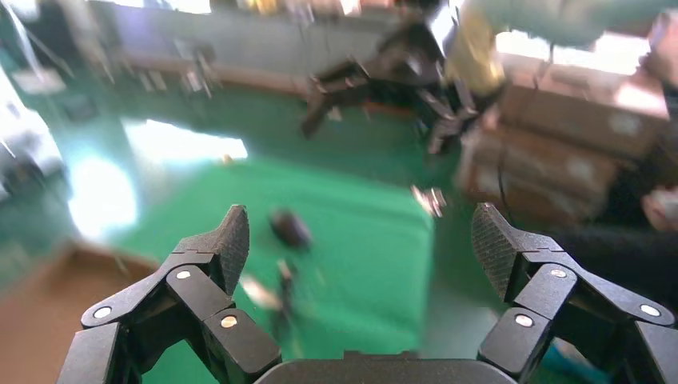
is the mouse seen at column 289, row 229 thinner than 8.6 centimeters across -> yep
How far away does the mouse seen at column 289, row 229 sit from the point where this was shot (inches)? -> 19.6
